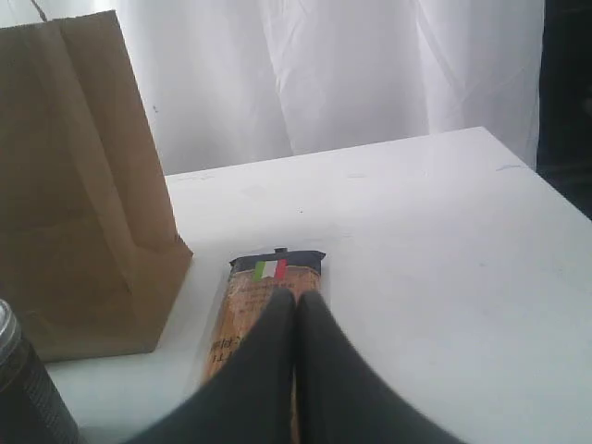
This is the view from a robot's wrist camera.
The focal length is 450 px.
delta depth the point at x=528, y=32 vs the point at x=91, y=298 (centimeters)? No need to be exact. Approx. 29 cm.
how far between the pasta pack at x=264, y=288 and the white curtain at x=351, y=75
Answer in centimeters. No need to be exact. Approx. 42 cm.
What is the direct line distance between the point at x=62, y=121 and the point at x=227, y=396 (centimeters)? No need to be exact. Approx. 29 cm.
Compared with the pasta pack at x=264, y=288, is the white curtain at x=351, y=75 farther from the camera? Yes.
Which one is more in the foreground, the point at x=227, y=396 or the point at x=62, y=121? The point at x=227, y=396.
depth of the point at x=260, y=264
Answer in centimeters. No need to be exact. Approx. 45 cm.
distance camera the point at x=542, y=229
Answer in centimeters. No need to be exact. Approx. 42 cm.
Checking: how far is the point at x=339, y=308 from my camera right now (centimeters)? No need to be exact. Approx. 39 cm.
